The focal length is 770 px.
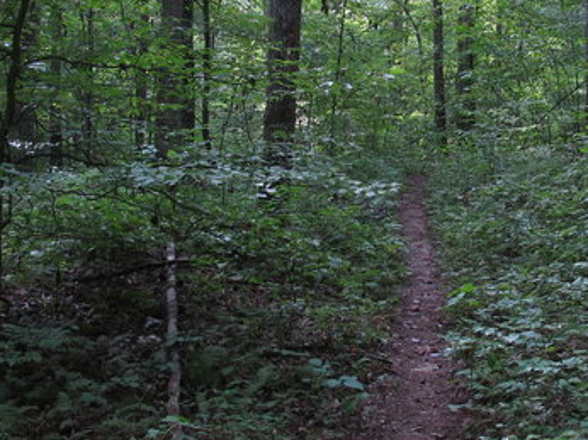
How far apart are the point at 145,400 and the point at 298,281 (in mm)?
2835

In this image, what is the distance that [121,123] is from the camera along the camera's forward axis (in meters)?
8.72

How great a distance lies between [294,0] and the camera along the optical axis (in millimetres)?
10860

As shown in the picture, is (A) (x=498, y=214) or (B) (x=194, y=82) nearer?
(B) (x=194, y=82)

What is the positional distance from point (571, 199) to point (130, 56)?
6.46 m

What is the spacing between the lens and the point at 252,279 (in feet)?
27.4

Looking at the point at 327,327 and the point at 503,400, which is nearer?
the point at 503,400

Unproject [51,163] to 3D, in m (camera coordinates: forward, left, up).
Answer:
(8.58, 2.51, 0.62)

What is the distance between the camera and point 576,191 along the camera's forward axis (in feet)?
35.3

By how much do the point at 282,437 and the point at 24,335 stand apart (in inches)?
102

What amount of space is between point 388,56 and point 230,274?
1573 centimetres

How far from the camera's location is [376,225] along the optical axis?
12506 mm

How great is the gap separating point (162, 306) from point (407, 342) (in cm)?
257

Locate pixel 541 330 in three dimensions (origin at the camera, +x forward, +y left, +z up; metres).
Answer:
(7.27, -2.38, -1.06)

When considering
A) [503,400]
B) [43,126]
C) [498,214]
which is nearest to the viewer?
[503,400]

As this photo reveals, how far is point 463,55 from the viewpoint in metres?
21.9

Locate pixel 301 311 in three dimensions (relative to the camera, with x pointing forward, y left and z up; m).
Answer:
(8.36, -0.11, -0.96)

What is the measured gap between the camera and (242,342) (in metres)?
7.68

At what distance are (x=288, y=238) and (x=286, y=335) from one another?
0.96 m

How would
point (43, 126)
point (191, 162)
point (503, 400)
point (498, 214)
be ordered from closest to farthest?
point (503, 400) < point (191, 162) < point (43, 126) < point (498, 214)

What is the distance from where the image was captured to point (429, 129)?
2254cm

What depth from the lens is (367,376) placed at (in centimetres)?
719
